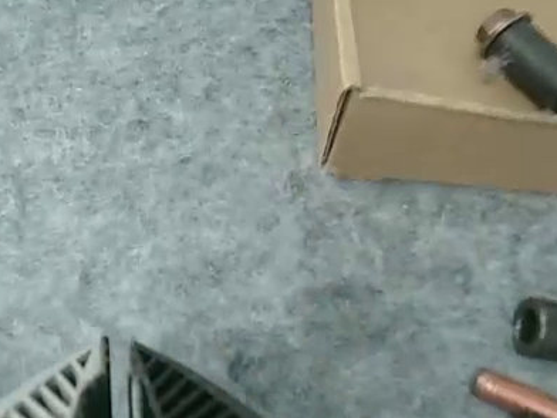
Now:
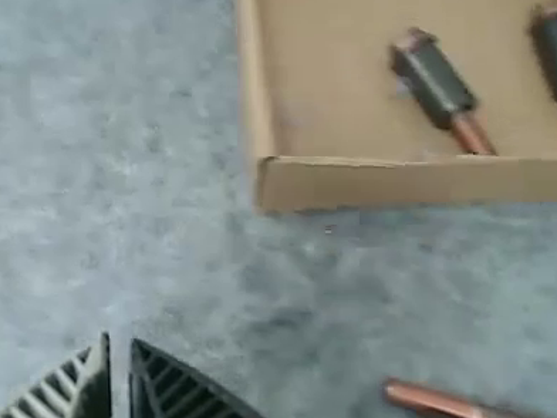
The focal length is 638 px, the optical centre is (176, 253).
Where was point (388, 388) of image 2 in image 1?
[479, 380]
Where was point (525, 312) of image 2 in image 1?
out of view
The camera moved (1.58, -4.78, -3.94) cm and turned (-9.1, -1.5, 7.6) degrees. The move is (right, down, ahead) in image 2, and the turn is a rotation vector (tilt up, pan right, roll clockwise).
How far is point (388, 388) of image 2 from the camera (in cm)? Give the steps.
Same point in image 1: (479, 380)
Lens distortion: small
Corrected for the turn = (479, 380) rotated by (9.1, 1.5, -7.6) degrees = (503, 236)
Disparity in y = 236 - 388 = -152 px
Pixels from centre = 236 - 253 = -17 px
Depth = (focal length * move down - pixels from centre * move ahead) / disparity = (638 * (-4.78) - (-17) * (-3.94)) / (-152) = (-3049.64 - 66.98) / (-152) = -3116.62 / (-152) = 20.5 cm
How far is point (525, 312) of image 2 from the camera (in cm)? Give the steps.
Same point in image 1: out of view, so can't triangulate
Estimated depth ≈ 21.4 cm
